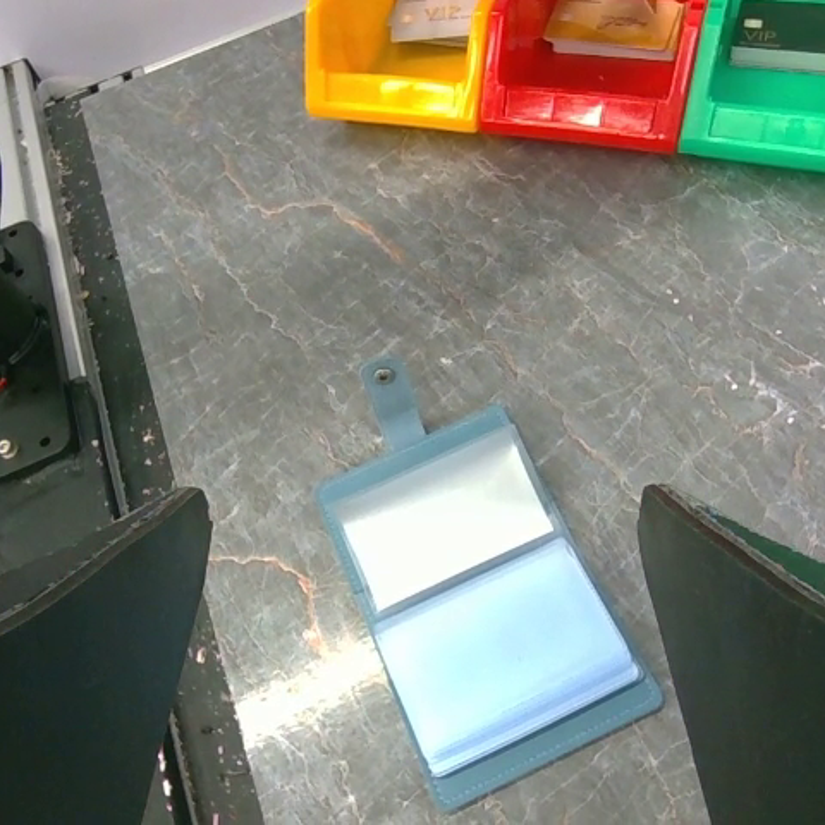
Q: How long is the card holder at x=516, y=671 please?
1: 34.6 centimeters 2: 5.8 centimeters 3: 19.0 centimeters 4: 10.5 centimeters
A: 3
Q: narrower than 20 centimeters, the card holder at x=516, y=671?
1: No 2: Yes
A: 2
Q: Between the card holder at x=516, y=671 and the red bin at x=597, y=102, which is further from where the shot was taken?
1: the card holder 2: the red bin
A: 2
Q: How far is the green bin at x=779, y=119 from where the picture was taken?
1: 40.6 centimeters 2: 58.9 centimeters
A: 1
